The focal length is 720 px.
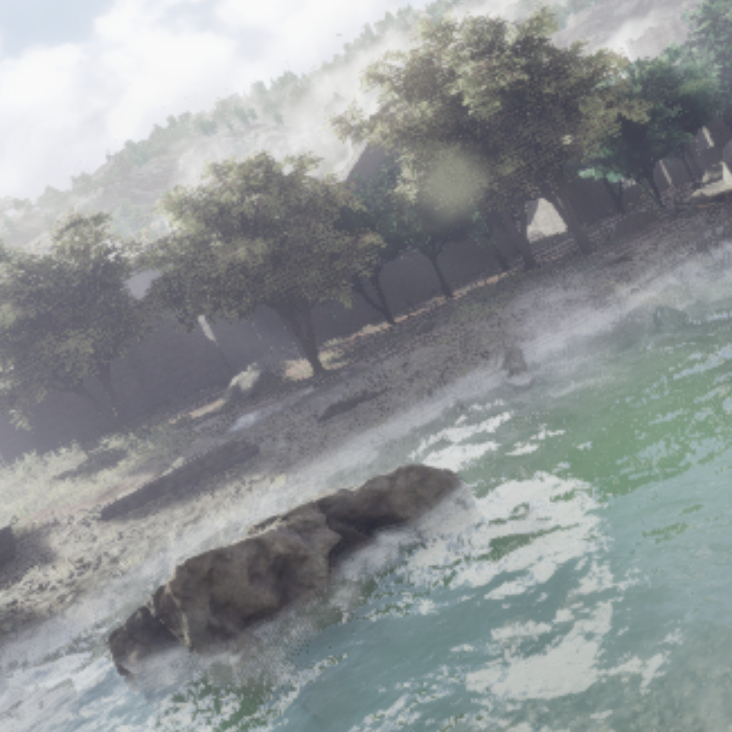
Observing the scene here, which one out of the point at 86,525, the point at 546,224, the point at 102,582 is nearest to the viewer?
the point at 102,582

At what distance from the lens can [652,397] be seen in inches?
663

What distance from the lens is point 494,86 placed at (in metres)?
27.2

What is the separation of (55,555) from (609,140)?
1125 inches

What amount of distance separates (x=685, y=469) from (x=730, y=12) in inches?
1451

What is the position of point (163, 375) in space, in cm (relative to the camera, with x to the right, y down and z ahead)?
(-956, 7, 3848)

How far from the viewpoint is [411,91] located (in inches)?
1254

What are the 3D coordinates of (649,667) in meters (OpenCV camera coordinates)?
(3.44, 3.55, 8.83)

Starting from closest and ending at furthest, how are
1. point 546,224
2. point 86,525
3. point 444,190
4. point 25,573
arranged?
point 25,573 → point 86,525 → point 444,190 → point 546,224

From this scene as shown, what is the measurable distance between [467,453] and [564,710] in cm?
941

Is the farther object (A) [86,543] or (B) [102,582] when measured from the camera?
(A) [86,543]

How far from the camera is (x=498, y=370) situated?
22034mm

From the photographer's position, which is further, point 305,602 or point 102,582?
point 102,582

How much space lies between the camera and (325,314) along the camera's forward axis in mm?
42425

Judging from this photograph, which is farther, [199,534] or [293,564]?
[199,534]

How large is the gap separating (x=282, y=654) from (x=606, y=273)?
20.9 m

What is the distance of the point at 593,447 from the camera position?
1576 centimetres

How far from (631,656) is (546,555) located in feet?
10.6

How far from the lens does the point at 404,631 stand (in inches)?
493

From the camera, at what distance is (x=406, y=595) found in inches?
515

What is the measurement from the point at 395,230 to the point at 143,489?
1877 cm

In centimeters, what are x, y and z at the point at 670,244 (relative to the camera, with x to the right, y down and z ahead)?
(1335, -528, 2946)

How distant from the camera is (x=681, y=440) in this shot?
562 inches
